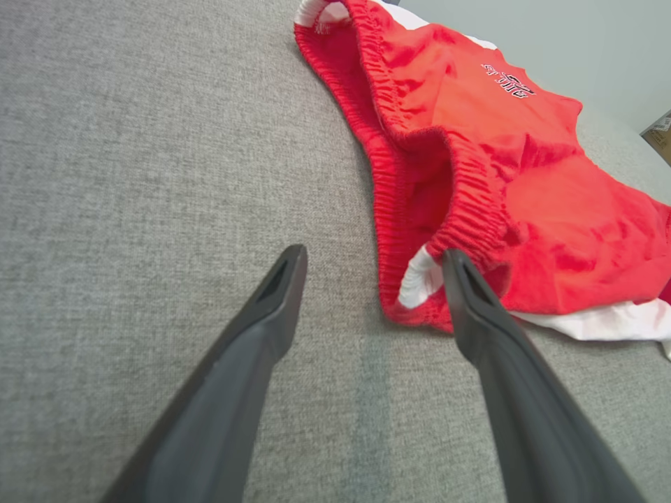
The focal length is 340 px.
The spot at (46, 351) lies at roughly 3.5 in from the camera.
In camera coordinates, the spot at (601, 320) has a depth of 6.5 in.
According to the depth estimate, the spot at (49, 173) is 4.2 in from the camera.
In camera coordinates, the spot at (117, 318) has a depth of 3.8 in.
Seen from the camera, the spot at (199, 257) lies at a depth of 4.4 in.
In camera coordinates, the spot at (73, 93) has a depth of 4.8 in.
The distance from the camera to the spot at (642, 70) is 30.4 in.
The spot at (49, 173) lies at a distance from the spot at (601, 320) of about 9.4 in.
